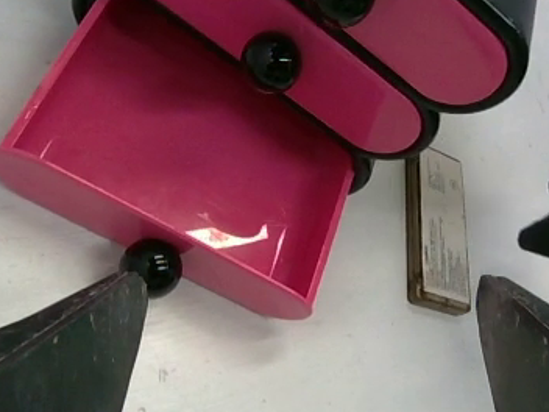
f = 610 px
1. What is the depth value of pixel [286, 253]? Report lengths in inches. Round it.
15 inches
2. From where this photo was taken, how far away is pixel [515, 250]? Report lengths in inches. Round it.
20 inches
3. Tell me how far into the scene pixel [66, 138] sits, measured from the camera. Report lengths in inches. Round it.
13 inches
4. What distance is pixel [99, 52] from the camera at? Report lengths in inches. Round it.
14 inches
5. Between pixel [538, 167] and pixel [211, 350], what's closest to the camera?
pixel [211, 350]
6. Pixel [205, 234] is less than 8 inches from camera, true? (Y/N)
N
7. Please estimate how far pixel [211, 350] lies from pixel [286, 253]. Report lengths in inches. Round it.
3 inches
